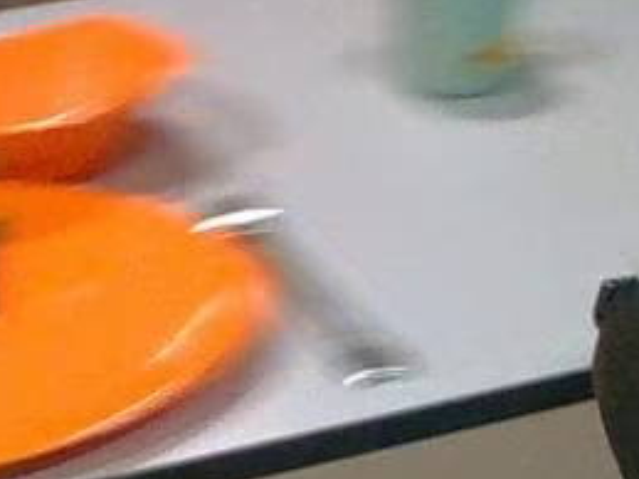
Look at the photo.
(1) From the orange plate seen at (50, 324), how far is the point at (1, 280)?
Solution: 5.0 centimeters.
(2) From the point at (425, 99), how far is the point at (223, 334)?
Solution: 26.9 centimeters.
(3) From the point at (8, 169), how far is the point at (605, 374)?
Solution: 45.2 centimeters.
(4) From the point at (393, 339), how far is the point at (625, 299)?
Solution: 28.4 centimeters.
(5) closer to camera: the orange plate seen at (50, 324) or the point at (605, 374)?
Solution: The point at (605, 374).
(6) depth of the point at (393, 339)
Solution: 38.8 centimeters.
